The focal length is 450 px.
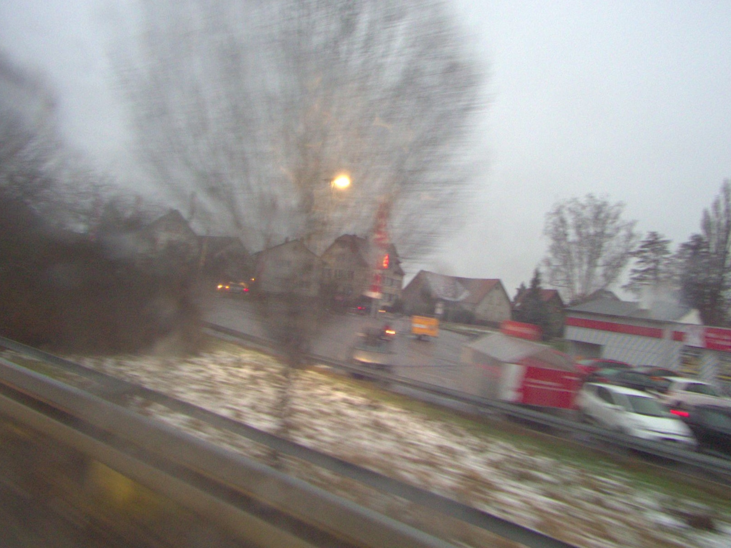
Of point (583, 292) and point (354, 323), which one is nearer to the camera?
point (354, 323)

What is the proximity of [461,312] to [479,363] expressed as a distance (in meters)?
63.9

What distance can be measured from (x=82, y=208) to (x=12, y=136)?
24.3 ft

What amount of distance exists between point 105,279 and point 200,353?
5147mm

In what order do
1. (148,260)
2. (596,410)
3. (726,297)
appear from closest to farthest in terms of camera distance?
(596,410) < (148,260) < (726,297)

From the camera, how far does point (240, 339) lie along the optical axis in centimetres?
2202

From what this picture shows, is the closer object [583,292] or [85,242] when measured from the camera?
[85,242]

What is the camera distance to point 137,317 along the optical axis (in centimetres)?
1705

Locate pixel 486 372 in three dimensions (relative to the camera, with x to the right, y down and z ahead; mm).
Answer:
(4270, 3363, 15650)

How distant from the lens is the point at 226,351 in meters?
20.4

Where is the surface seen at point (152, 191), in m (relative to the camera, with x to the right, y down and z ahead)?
(-2.77, -1.03, 6.03)

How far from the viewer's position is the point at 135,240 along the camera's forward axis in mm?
18852

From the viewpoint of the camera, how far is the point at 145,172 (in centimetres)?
540

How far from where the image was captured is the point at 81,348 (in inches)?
643

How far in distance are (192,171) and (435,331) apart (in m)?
33.4

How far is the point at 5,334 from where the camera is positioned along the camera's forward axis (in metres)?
16.1

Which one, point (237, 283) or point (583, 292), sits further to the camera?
point (583, 292)

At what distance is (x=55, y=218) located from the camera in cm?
1871

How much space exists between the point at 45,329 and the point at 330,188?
48.7 ft

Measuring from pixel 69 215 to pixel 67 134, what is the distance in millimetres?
7534

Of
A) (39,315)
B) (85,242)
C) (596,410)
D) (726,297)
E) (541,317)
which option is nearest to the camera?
(596,410)

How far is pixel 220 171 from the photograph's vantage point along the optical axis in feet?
16.8

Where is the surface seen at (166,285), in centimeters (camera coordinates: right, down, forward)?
(-825, 47, 1903)
